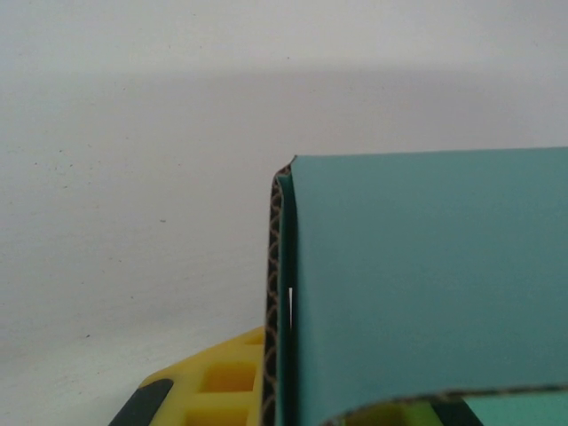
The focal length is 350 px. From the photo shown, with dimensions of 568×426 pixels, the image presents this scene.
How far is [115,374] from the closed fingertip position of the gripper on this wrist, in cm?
10.4

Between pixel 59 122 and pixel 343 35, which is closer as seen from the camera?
pixel 59 122

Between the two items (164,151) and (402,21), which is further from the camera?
(402,21)

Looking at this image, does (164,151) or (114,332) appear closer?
(114,332)

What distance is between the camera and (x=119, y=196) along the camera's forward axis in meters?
0.179

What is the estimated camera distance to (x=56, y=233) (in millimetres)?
163

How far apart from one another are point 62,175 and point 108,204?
2.6 centimetres

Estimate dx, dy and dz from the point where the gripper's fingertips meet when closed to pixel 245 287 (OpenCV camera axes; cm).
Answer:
(-2.1, 0.5, 9.3)

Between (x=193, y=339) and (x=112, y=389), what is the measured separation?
0.130 feet

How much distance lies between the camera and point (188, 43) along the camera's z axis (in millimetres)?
223

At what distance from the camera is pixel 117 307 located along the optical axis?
0.163m

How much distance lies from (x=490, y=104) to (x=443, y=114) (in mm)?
65

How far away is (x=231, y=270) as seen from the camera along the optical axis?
0.186m

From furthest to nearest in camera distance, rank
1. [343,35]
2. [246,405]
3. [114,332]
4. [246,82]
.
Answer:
[343,35], [246,82], [114,332], [246,405]

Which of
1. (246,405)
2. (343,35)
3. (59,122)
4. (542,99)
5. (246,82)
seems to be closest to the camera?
(246,405)

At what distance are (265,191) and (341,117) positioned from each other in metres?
0.085

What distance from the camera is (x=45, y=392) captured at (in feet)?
0.471

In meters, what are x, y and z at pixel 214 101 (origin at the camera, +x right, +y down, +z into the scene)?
(-0.042, -0.069, 0.216)

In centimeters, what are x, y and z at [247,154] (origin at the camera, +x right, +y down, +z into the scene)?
(-2.1, -3.5, 21.2)

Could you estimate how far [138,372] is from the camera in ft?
0.515

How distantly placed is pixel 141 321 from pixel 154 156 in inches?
3.44

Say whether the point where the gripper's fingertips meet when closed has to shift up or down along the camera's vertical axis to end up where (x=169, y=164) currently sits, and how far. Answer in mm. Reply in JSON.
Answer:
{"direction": "up", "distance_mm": 61}

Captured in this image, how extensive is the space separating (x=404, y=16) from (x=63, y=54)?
0.910 ft

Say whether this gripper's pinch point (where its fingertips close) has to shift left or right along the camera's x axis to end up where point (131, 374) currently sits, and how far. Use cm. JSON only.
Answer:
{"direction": "left", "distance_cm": 7.0}

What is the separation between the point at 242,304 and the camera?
0.183 m

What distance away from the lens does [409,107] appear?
0.276m

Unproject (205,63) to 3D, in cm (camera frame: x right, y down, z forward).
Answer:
(-4.9, -9.6, 22.3)
